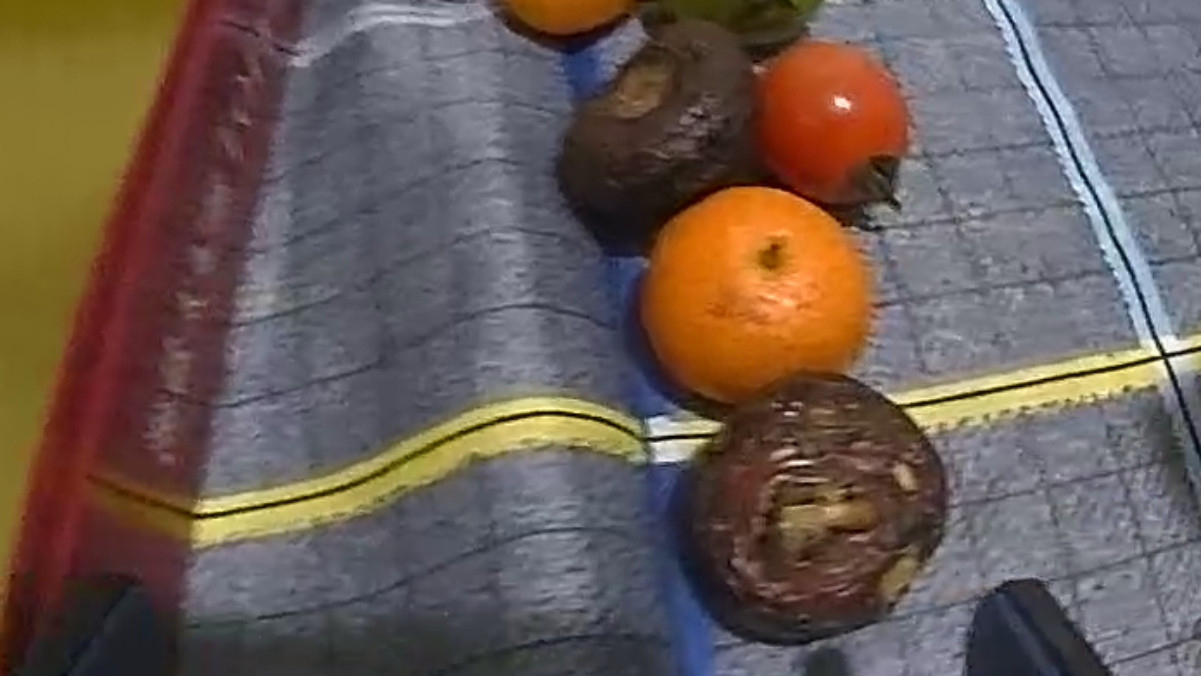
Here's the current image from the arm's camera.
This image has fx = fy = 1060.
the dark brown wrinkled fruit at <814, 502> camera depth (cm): 14.5
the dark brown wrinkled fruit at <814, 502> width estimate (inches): 1.5
